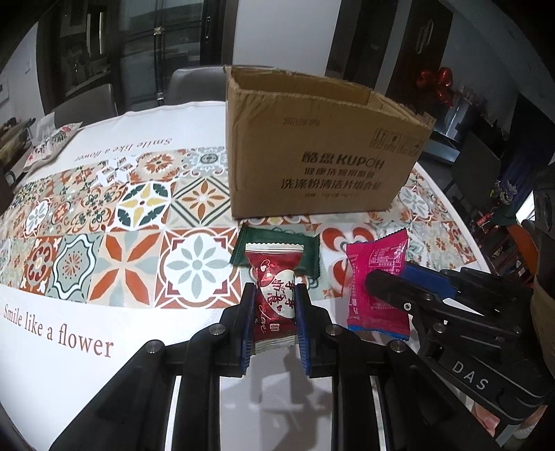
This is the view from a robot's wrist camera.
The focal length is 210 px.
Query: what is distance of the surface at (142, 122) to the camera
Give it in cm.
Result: 42 centimetres from the camera.
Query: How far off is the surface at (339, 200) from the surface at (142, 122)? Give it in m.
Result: Approximately 0.52 metres.
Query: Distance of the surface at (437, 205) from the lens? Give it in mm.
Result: It's about 347 millimetres away.
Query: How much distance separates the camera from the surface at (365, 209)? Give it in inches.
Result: Roughly 11 inches from the viewpoint.
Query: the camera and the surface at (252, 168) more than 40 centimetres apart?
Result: Nope
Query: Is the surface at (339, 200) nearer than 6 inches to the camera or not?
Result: Nope
